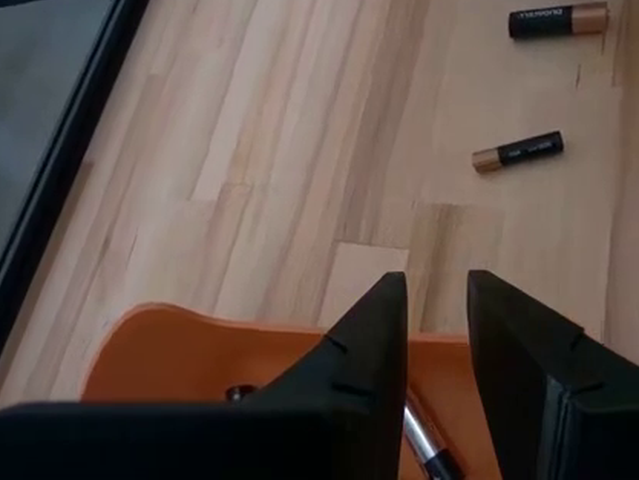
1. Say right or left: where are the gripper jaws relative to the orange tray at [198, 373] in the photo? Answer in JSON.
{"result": "right"}
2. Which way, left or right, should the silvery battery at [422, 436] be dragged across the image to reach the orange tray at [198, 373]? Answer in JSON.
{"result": "left"}
